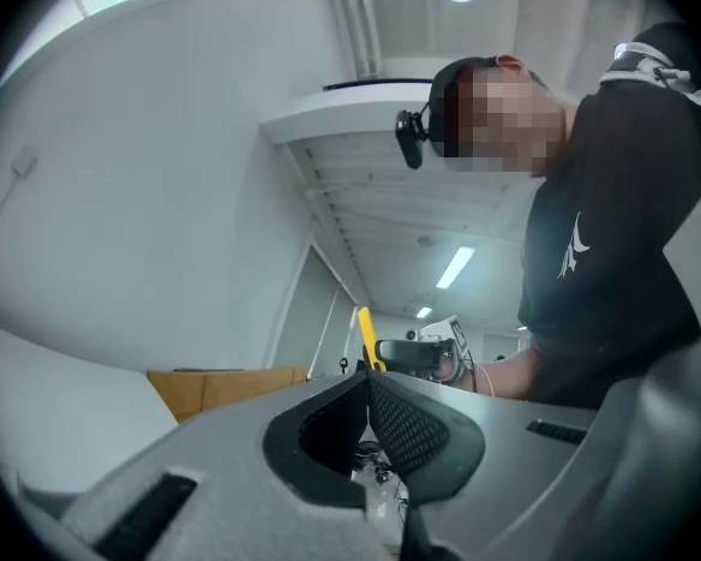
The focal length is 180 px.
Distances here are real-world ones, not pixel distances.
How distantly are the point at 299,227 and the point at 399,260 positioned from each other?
5.521 ft

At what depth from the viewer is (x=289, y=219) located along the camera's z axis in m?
1.644

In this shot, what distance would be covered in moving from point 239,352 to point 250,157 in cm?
144.1

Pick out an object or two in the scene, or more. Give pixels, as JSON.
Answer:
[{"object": "knife", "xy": [366, 332]}]

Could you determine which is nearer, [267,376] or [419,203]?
[267,376]

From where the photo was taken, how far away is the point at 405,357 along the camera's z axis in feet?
0.635

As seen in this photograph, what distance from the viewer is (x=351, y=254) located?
305.7cm

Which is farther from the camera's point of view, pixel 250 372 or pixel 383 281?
pixel 383 281

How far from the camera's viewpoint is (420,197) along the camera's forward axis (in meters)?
1.715

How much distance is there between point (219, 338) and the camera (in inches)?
41.44

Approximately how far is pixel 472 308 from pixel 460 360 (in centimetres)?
436.1

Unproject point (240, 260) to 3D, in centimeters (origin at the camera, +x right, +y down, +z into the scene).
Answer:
(-78.1, -14.6, 118.0)

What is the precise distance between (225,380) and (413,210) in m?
2.323

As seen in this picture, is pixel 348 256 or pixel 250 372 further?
pixel 348 256

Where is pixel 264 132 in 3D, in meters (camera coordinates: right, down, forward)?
(-0.656, -1.118, 1.084)

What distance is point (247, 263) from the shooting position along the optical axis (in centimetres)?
125.3

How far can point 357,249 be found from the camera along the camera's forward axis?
9.492 feet

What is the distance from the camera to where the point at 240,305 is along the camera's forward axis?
4.031 ft
